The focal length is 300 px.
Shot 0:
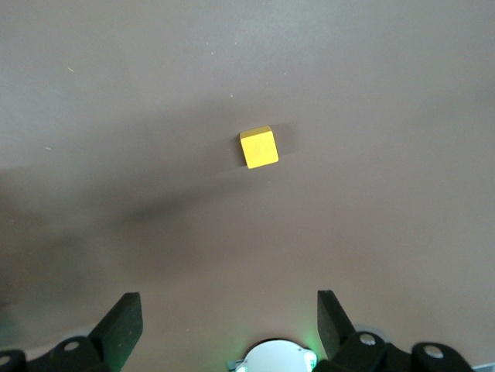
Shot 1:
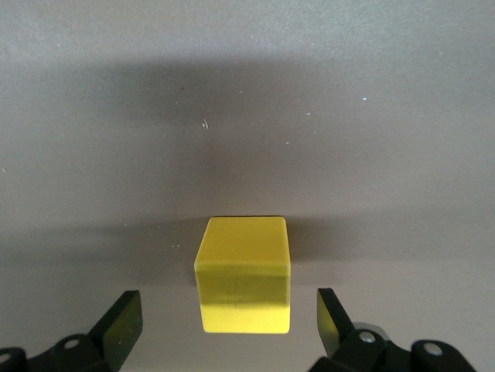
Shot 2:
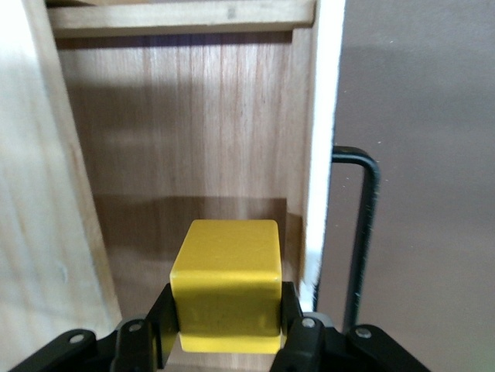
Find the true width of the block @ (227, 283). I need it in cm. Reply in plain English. The estimated width of the block @ (227, 283) is 4.7 centimetres.
